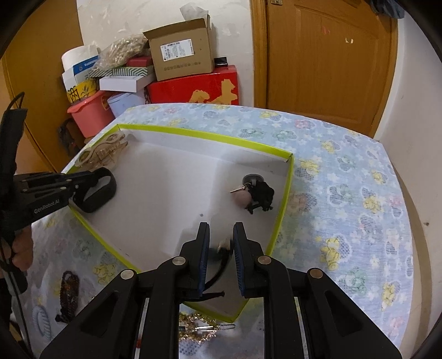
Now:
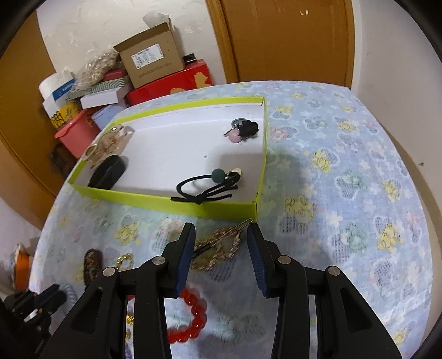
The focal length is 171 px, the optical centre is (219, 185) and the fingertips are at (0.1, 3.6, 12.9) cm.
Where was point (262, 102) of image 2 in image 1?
[288, 159]
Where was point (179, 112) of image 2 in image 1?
[188, 139]
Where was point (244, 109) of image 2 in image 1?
[264, 159]
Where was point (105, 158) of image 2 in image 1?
[97, 171]
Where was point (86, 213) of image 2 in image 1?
[70, 228]
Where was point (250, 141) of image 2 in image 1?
[259, 213]
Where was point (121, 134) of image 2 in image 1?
[122, 143]
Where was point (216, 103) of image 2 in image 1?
[231, 142]
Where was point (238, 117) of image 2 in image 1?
[253, 171]
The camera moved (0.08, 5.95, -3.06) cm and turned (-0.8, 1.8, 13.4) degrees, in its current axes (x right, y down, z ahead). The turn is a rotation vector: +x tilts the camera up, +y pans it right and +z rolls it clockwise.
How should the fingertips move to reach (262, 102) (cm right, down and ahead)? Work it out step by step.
Same point in image 1: (288, 159)
Lens distortion: too large to triangulate
Depth ≈ 18.7 cm
Right of the camera ≈ 5.2 cm
Down from the camera ≈ -10.2 cm
From the fingertips = (right, down, depth) - fingertips = (5.2, -10.2, 18.7) - (0.1, 3.6, 12.9) = (5.1, -13.8, 5.8) cm
Would closing now pinch that exact spot? no
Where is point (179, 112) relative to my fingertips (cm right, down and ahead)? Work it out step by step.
Same point in image 1: (188, 139)
Lens distortion: too large to triangulate
Depth ≈ 23.1 cm
Right of the camera ≈ -5.9 cm
Down from the camera ≈ -10.8 cm
From the fingertips = (right, down, depth) - fingertips = (-5.9, -10.8, 23.1) - (0.1, 3.6, 12.9) = (-6.0, -14.4, 10.2) cm
Would closing now pinch that exact spot? no
